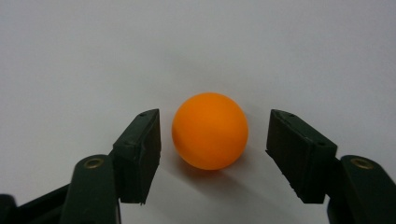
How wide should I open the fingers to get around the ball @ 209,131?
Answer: 0.039 metres.
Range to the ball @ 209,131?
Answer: 0.099 metres.
